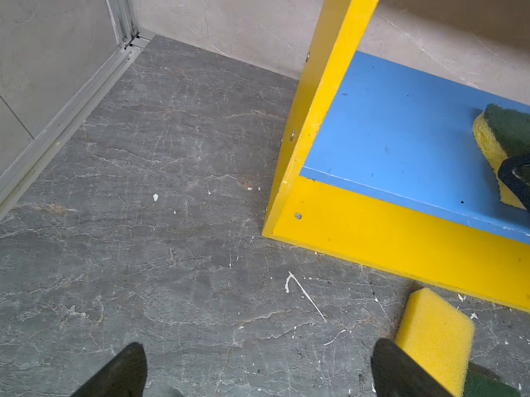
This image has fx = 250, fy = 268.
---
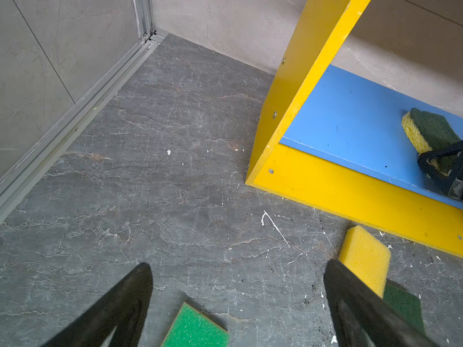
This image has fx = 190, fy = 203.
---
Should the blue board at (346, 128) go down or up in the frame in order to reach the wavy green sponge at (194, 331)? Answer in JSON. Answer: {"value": "down"}
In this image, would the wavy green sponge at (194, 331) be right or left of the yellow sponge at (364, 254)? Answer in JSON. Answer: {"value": "left"}
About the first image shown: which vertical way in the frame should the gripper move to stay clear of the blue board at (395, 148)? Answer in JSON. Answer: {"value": "down"}
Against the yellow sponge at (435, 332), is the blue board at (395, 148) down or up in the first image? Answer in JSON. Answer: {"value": "up"}
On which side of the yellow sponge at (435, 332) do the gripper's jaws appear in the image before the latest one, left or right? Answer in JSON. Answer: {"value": "left"}
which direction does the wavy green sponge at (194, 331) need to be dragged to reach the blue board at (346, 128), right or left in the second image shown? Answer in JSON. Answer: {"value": "right"}
